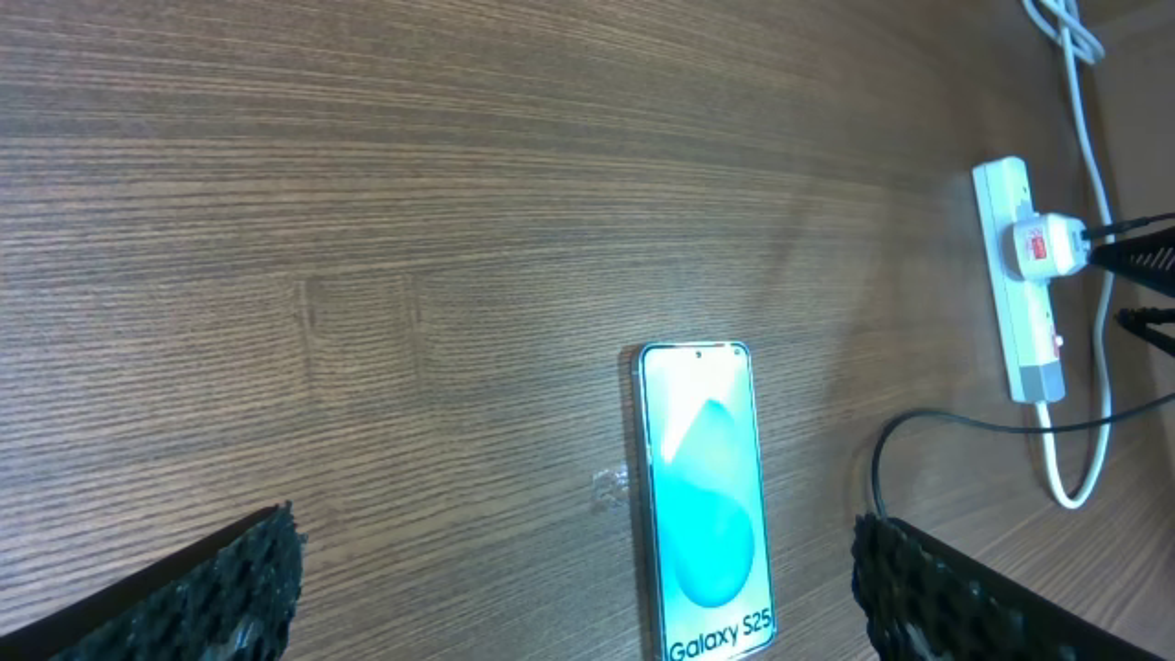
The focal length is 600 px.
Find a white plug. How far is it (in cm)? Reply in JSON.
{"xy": [1051, 245], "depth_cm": 44.4}
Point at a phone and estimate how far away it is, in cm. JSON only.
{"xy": [711, 593], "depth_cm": 26.4}
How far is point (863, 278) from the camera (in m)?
0.38
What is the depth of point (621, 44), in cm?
29.1
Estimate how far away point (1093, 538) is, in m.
0.54
